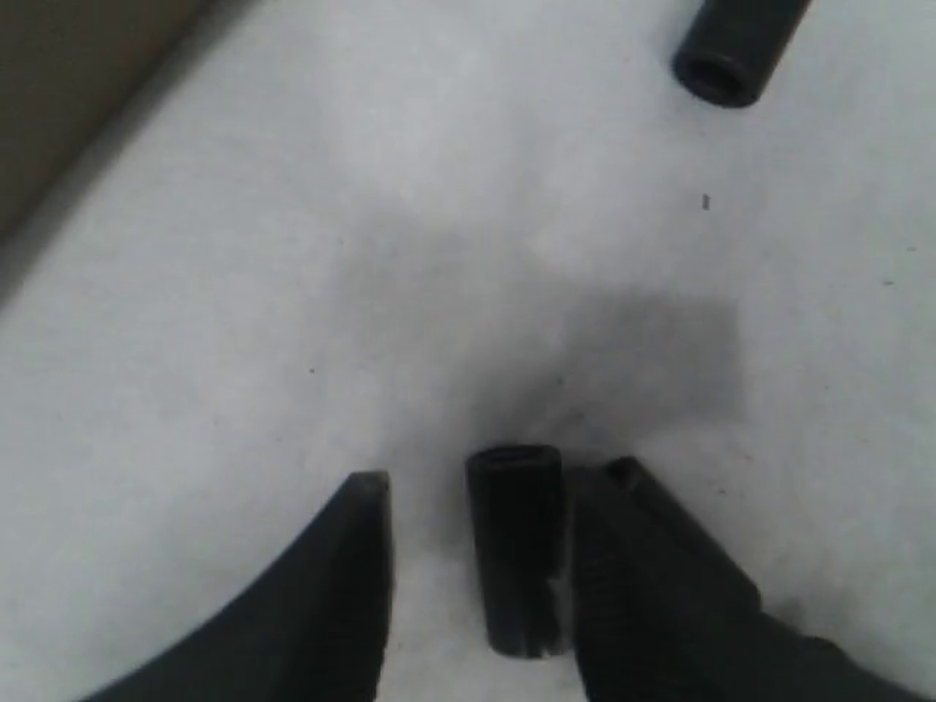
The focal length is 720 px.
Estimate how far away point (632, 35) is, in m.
0.154
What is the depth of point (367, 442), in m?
0.143
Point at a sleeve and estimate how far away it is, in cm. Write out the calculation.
Location: (515, 553)
Edges: (511, 445), (538, 656)
Size in the image = sqrt((538 - 511)^2 + (656 - 445)^2) = 213 px
Real size: about 3.8 cm
Depth = focal length * real size / size in the image = 720 * 3.8 / 213 = 12.8 cm
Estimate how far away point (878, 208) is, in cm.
16.4
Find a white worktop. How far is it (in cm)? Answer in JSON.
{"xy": [440, 220], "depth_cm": 14.6}
